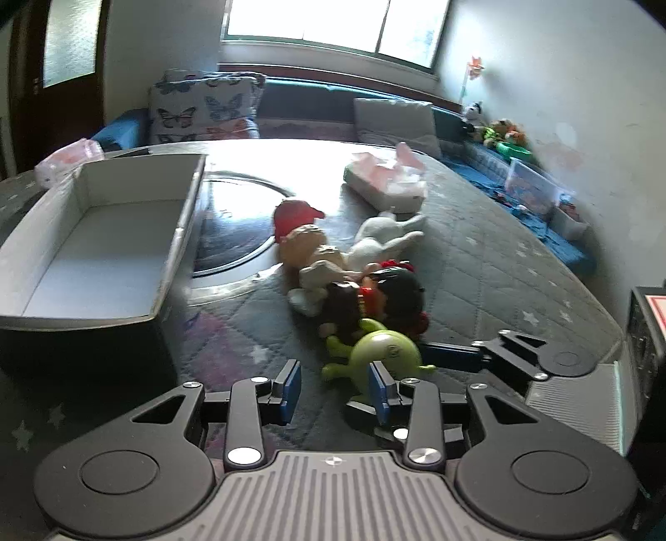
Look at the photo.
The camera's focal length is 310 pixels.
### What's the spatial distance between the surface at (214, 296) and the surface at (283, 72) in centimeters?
around 223.1 cm

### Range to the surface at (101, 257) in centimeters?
around 25.7 cm

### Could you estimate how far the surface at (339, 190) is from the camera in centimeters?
around 46.5 cm

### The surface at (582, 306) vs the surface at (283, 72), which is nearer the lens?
the surface at (582, 306)

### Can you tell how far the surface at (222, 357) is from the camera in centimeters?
around 21.7 cm

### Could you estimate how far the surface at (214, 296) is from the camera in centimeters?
around 25.9 cm

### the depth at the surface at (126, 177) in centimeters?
around 31.4 cm

